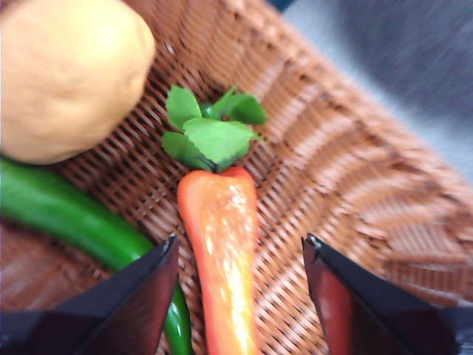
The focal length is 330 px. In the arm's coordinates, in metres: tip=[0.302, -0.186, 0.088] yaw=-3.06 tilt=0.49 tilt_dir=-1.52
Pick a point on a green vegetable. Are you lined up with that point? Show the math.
Green vegetable: pixel (212, 140)
Where the gripper would land: (241, 241)
Gap right in the image ≈ -0.013 m
Gap up in the image ≈ 0.043 m
Image right, in the arm's axes = (cos(yaw), sin(yaw)) = (cos(-3.06), sin(-3.06)) = (-0.997, -0.082)
Image up, in the arm's axes = (-sin(yaw), cos(yaw)) = (0.082, -0.997)
Move = gap right × image right + gap up × image up = -0.013 × (-0.997, -0.082) + 0.043 × (0.082, -0.997) = (0.016, -0.042) m
Goal = tip + move = (0.302, -0.186) + (0.016, -0.042) = (0.318, -0.228) m
Distance to move = √(0.016² + (-0.042)²) = 0.045 m
Lined up (within 0.02 m)? 0.045 ≥ 0.02, so no
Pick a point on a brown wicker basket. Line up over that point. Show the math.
Brown wicker basket: pixel (341, 173)
Where the gripper would land: (241, 241)
Gap right in the image ≈ 0.057 m
Gap up in the image ≈ 0.036 m
Image right, in the arm's axes = (cos(yaw), sin(yaw)) = (cos(-3.06), sin(-3.06)) = (-0.997, -0.082)
Image up, in the arm's axes = (-sin(yaw), cos(yaw)) = (0.082, -0.997)
Move = gap right × image right + gap up × image up = 0.057 × (-0.997, -0.082) + 0.036 × (0.082, -0.997) = (-0.054, -0.041) m
Goal = tip + move = (0.302, -0.186) + (-0.054, -0.041) = (0.248, -0.227) m
Distance to move = √((-0.054)² + (-0.041)²) = 0.068 m
Lined up before the move (within 0.02 m)? 0.068 ≥ 0.02, so no
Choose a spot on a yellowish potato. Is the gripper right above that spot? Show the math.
Yellowish potato: pixel (77, 55)
Where the gripper would land: (241, 241)
Gap right in the image ≈ -0.072 m
Gap up in the image ≈ 0.082 m
Image right, in the arm's axes = (cos(yaw), sin(yaw)) = (cos(-3.06), sin(-3.06)) = (-0.997, -0.082)
Image up, in the arm's axes = (-sin(yaw), cos(yaw)) = (0.082, -0.997)
Move = gap right × image right + gap up × image up = -0.072 × (-0.997, -0.082) + 0.082 × (0.082, -0.997) = (0.079, -0.076) m
Goal = tip + move = (0.302, -0.186) + (0.079, -0.076) = (0.381, -0.262) m
Distance to move = √(0.079² + (-0.076)²) = 0.110 m
Lined up (within 0.02 m)? 0.110 ≥ 0.02, so no
